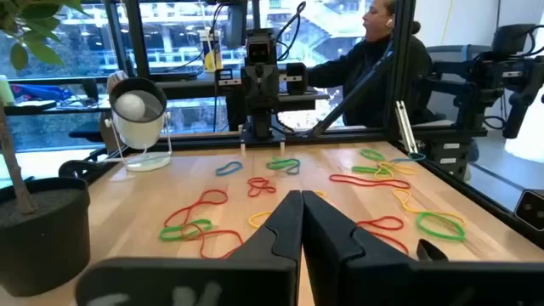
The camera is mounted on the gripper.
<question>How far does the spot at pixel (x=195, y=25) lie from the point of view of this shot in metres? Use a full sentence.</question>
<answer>The photo places the spot at pixel (x=195, y=25) at a depth of 3.165 m.</answer>
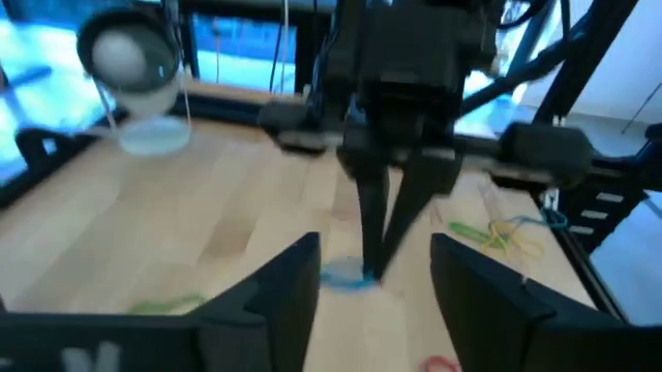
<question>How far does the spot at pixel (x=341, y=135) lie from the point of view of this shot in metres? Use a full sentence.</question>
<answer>The photo places the spot at pixel (x=341, y=135) at a depth of 0.212 m.</answer>
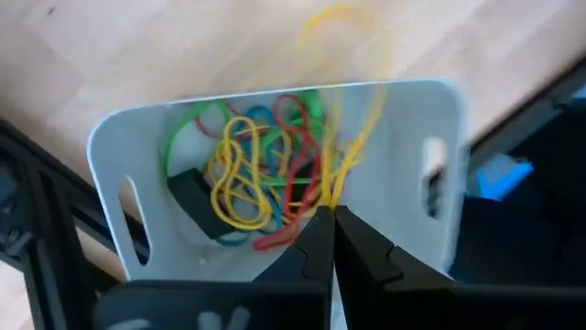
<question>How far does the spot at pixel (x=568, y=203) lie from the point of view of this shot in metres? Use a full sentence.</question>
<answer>The photo places the spot at pixel (x=568, y=203) at a depth of 0.299 m.</answer>
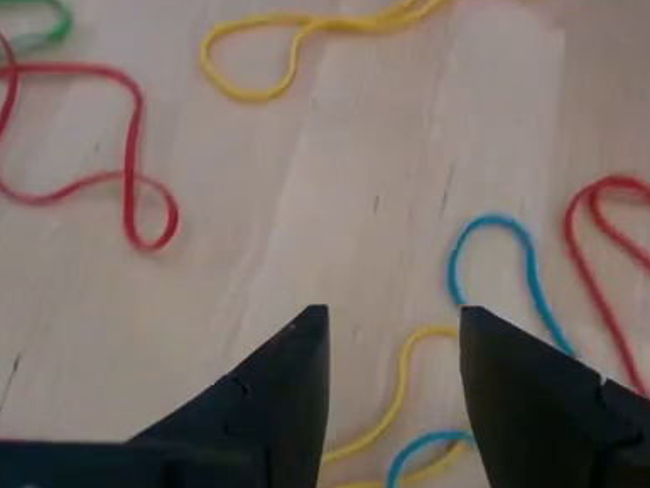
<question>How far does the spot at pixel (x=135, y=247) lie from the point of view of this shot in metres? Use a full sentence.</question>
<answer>The photo places the spot at pixel (x=135, y=247) at a depth of 0.189 m.</answer>
